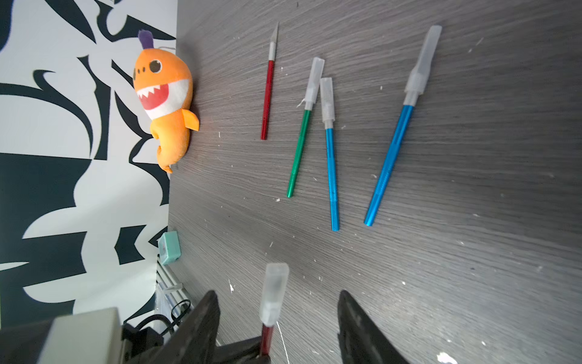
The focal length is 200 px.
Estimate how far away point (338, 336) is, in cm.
20.5
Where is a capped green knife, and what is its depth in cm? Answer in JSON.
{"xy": [300, 142], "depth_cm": 23.0}
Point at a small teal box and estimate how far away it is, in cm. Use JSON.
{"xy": [169, 247], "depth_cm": 50.2}
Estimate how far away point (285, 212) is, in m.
0.26
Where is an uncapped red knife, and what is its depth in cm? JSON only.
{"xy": [267, 94], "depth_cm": 27.1}
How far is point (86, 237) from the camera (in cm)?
50.8
